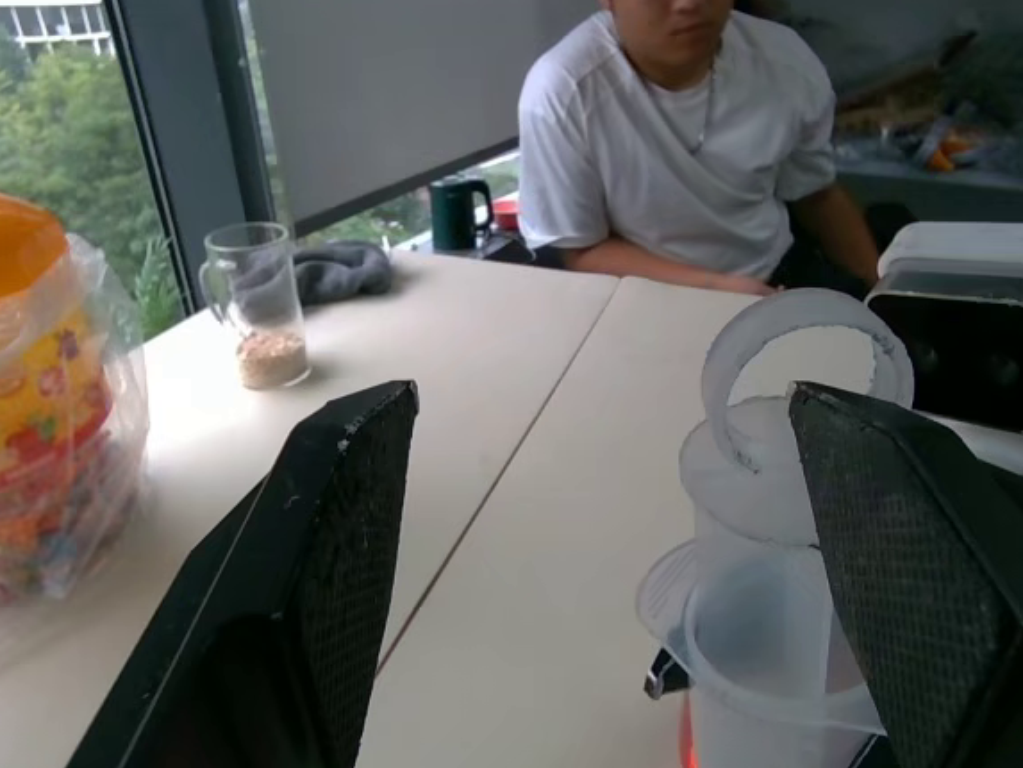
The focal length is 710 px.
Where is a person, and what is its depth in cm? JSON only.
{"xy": [688, 116], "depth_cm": 95.2}
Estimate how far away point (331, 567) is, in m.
0.067
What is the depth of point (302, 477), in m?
0.070
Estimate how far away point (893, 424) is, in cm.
7.8
